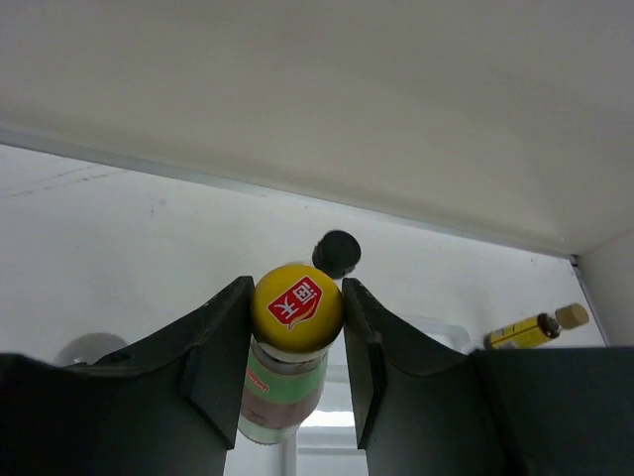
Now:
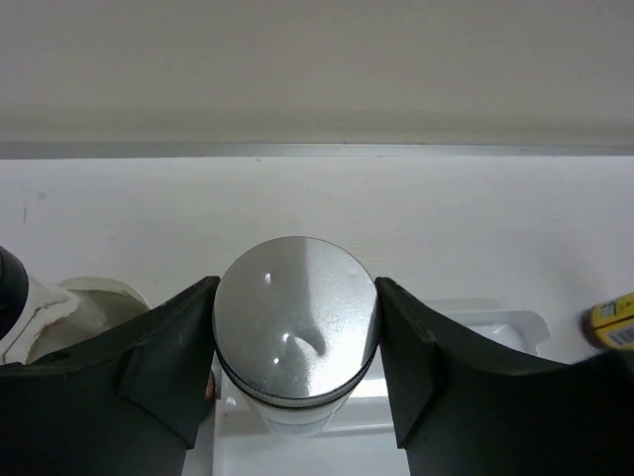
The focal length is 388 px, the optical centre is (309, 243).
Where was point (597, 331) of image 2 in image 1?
[493, 345]
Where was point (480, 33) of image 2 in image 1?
[453, 165]
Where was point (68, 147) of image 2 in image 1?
[177, 171]
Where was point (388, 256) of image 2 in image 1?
[382, 284]
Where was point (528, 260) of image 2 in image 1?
[459, 300]
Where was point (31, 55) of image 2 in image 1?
[192, 115]
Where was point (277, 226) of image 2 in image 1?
hidden
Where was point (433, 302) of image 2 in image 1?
[406, 316]
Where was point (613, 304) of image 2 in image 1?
[502, 330]
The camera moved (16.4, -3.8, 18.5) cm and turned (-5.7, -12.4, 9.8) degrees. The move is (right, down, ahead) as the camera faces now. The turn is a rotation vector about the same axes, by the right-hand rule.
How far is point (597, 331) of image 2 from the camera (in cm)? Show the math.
Match in image 1: (493, 345)
Lens distortion: small
Without the rotation = (493, 345) rotated by (5.7, 12.4, -9.8) degrees = (619, 272)
Shift in y = 272 - 331 = -59 px
Pixels from centre = 272 - 243 = 29 px
Depth = (focal length × move down - pixels from centre × move ahead) / shift = (388 × (-3.8) - 29 × 18.5) / (-59) = (-1474.4 - 536.5) / (-59) = -2010.9 / (-59) = 34.1 cm
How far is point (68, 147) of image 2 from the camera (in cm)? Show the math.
Match in image 1: (177, 171)
Lens distortion: small
Without the rotation = (177, 171) rotated by (5.7, 12.4, -9.8) degrees = (250, 151)
Shift in x = 250 - 68 = 182 px
Pixels from centre = 250 - 309 = -59 px
Depth = (focal length × move right - pixels from centre × move ahead) / shift = (388 × 16.4 - (-59) × 18.5) / 182 = (6363.2 - (-1091.5)) / 182 = 7454.7 / 182 = 41.0 cm
